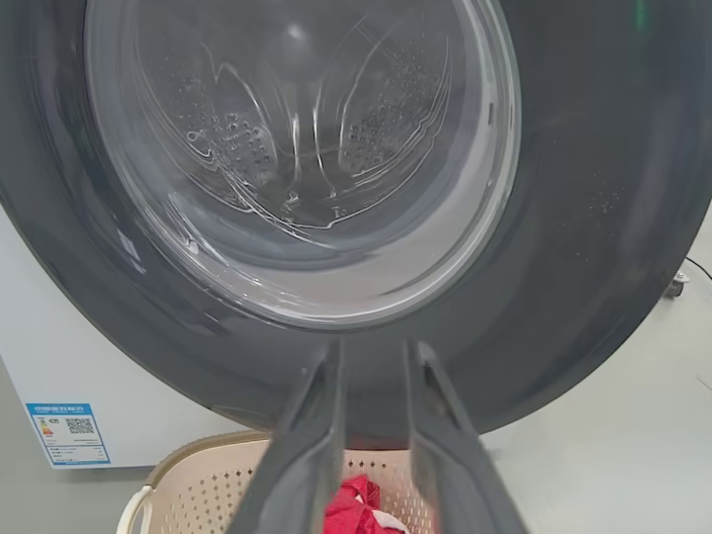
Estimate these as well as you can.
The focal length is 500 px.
Which object lies further away from the lens, point (560, 458) or point (640, 58)?

point (560, 458)

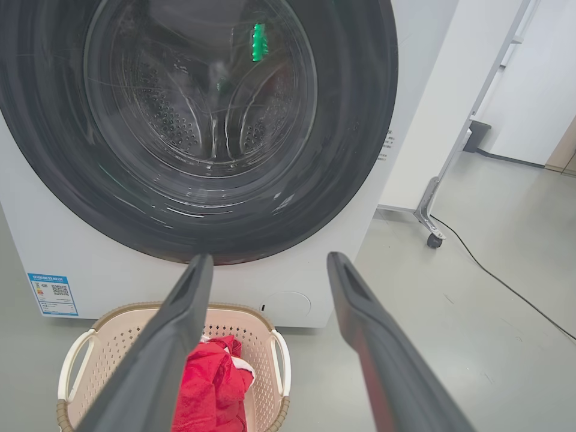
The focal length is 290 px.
Which object lies further away from the lens, point (306, 369) or point (312, 195)?

point (306, 369)

